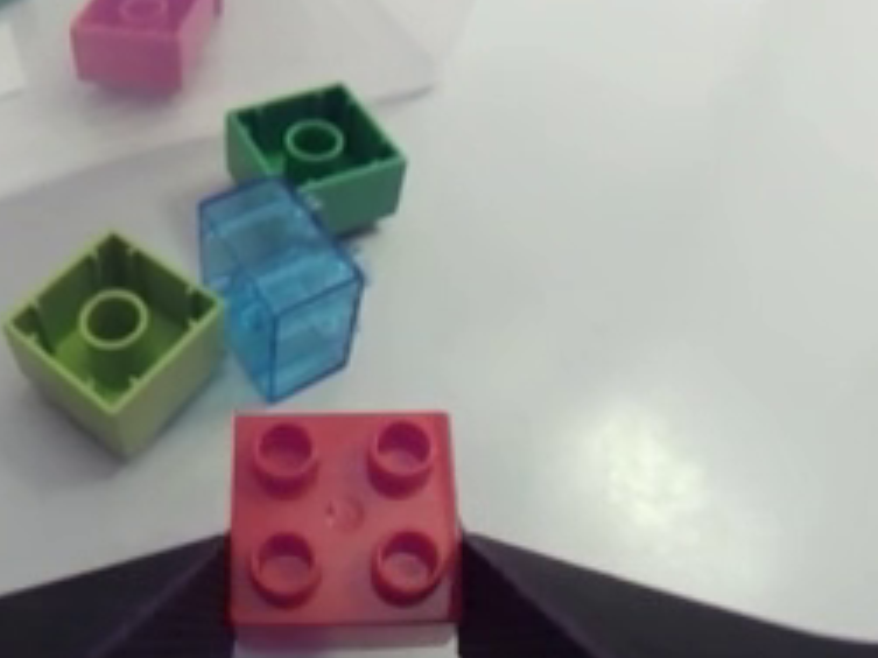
- If the camera's near clipping plane were pushed steadily outward, which of the red duplo brick located at column 344, row 477 or the green brick located at column 302, row 138 would get clipped first?
- the red duplo brick
- Moving the red duplo brick located at column 344, row 477 and the green brick located at column 302, row 138 only sideways so that one eclipses the other as seen from the camera, which does the eclipsing, the green brick located at column 302, row 138 or the red duplo brick located at column 344, row 477?
- the red duplo brick
